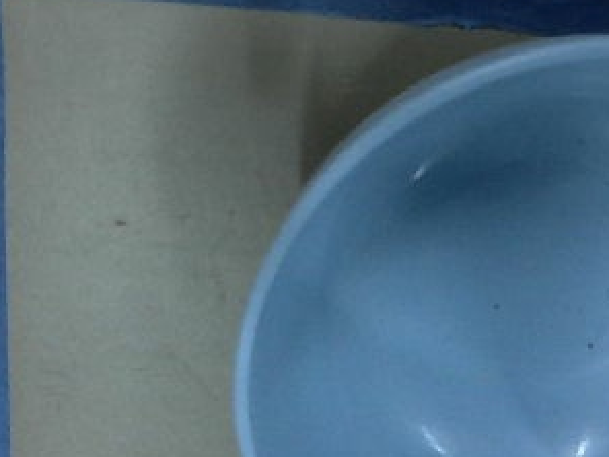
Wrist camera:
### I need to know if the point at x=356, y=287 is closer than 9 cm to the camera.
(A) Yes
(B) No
(B)

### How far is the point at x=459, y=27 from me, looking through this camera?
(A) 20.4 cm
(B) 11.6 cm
(A)

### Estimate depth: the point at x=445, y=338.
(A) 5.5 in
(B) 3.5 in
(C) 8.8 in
(C)

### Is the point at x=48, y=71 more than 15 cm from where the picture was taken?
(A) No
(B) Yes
(B)

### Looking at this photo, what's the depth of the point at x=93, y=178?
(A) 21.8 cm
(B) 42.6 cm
(A)

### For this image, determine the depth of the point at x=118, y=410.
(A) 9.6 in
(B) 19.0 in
(A)

